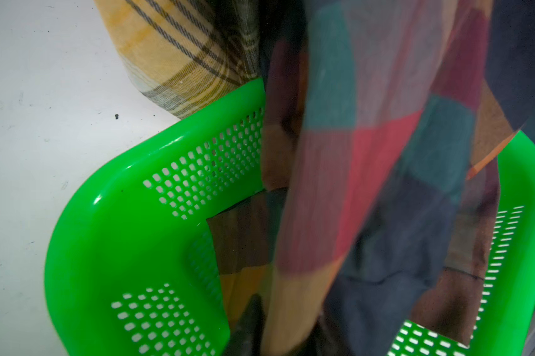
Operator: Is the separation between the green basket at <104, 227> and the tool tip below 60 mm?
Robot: no
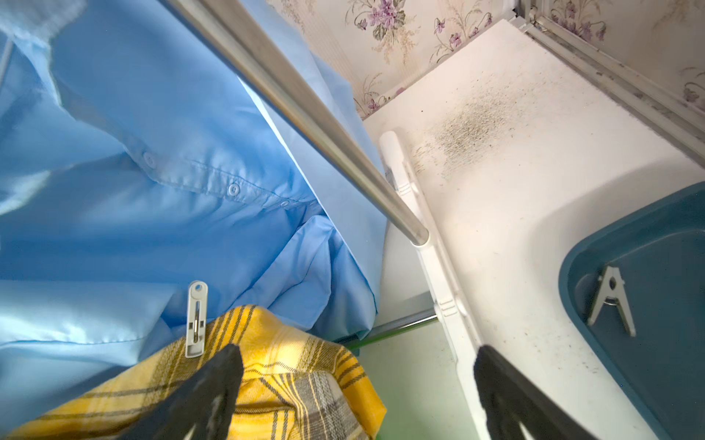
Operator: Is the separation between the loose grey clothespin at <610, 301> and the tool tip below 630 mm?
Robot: yes
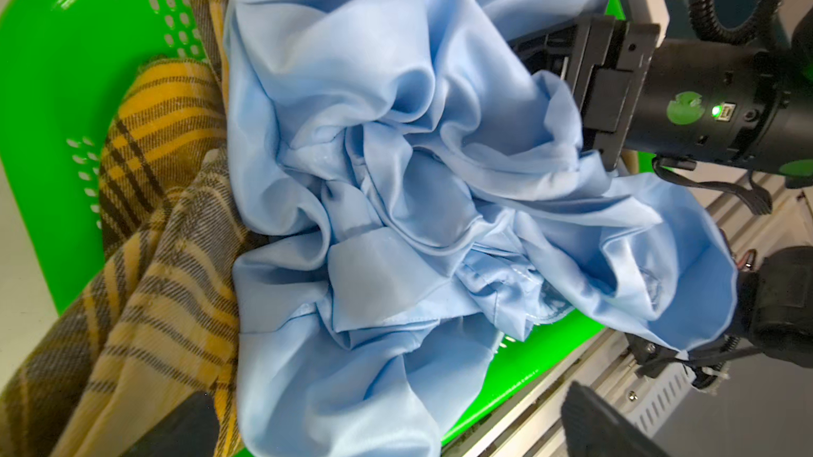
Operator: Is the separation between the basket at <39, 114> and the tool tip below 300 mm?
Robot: yes
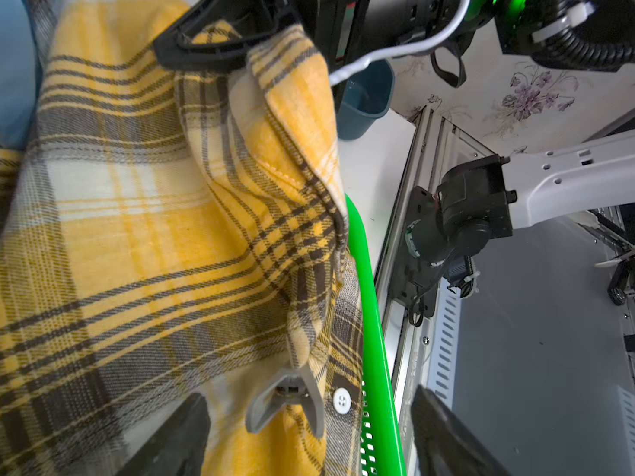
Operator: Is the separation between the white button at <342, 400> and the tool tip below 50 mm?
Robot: no
